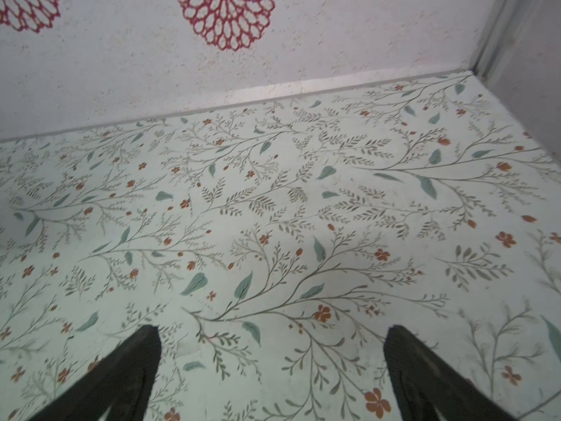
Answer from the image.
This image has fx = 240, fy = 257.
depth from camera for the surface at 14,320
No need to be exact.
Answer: 29 centimetres
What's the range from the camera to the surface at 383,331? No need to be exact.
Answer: 23 centimetres
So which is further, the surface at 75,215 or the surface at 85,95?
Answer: The surface at 85,95
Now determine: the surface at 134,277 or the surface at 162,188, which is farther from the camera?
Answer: The surface at 162,188
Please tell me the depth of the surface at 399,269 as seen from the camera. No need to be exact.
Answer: 26 centimetres
